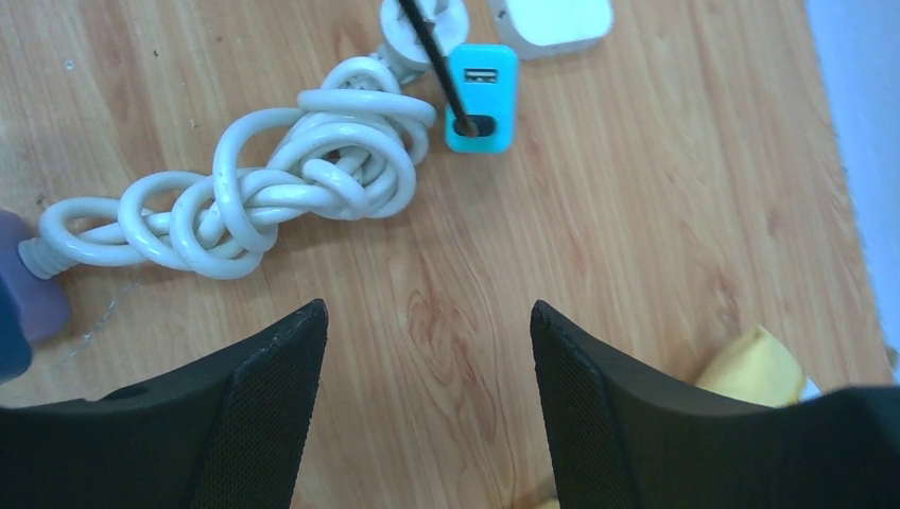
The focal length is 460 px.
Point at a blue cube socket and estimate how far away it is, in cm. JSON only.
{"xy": [482, 64], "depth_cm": 16.8}
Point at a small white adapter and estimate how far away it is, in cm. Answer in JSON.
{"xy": [548, 29], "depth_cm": 23.0}
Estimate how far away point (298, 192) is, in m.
0.159
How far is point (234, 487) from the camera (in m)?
0.083
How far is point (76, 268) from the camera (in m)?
0.166
